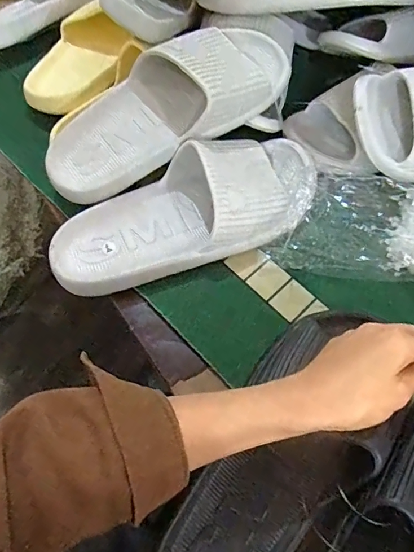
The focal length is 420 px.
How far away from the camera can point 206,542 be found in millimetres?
295

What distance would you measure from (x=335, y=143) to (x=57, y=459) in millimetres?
444

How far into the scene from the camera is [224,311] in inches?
15.90

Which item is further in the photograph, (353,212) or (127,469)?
(353,212)

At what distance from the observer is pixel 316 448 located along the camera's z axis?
0.317 metres

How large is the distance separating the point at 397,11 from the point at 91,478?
1.790ft

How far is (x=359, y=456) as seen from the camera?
31.0cm

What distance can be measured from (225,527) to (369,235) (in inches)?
11.33

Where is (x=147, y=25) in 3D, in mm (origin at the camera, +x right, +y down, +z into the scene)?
(-67, -282, 475)

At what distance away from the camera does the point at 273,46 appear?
46.2 cm

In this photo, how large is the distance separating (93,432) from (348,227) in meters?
0.303

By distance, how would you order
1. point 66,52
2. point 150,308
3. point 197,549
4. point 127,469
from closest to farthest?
point 127,469 < point 197,549 < point 150,308 < point 66,52

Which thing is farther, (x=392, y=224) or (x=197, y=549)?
(x=392, y=224)

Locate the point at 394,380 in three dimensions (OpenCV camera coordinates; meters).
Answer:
(0.127, 0.070, 0.285)

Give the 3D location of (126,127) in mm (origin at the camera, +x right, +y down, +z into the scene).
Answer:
(-83, -152, 430)

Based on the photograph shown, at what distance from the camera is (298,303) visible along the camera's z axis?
0.410 meters

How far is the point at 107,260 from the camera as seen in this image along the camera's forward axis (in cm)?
40.0

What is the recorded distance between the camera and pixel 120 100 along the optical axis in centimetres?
43.1

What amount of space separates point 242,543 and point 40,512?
145mm

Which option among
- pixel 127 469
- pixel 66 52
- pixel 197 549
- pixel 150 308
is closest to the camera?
pixel 127 469

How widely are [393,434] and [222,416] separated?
0.135m

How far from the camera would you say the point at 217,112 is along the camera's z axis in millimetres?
404

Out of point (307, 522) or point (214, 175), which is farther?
point (214, 175)
